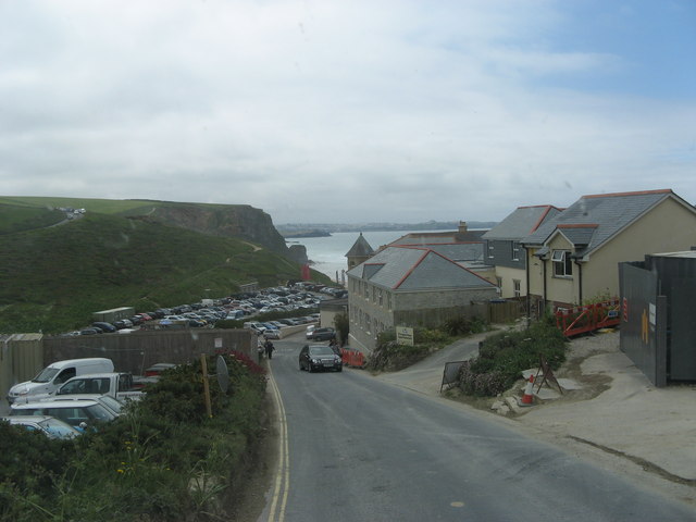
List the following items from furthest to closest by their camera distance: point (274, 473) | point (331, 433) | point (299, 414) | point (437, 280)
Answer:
1. point (437, 280)
2. point (299, 414)
3. point (331, 433)
4. point (274, 473)

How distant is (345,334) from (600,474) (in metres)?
51.5

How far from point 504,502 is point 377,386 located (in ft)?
55.7

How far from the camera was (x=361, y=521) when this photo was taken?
8508 mm

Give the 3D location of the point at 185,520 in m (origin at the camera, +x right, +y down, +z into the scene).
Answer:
(-1.99, 3.18, 7.84)

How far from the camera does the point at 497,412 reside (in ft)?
57.7

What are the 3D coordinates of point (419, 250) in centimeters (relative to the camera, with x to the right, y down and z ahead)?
(476, -69, 4275)

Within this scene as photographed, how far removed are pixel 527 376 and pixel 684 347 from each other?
15.6 ft

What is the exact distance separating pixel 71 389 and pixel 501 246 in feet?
104

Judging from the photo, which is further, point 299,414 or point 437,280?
point 437,280

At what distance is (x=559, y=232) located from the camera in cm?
2775

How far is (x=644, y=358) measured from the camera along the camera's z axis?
55.2 feet

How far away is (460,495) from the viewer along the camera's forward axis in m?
9.42

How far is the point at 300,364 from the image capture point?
36938 mm

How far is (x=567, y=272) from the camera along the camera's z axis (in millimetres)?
28297

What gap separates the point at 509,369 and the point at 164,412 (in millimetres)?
11694

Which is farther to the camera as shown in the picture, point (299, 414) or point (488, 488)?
point (299, 414)

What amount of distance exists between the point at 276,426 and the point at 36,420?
22.4 ft

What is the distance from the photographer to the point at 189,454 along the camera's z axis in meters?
9.98

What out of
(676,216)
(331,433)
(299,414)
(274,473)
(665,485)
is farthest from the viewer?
(676,216)

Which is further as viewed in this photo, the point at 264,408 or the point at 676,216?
the point at 676,216

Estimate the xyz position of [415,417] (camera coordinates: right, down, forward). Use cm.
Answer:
(183, 421, 1725)

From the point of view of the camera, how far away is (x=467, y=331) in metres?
36.2
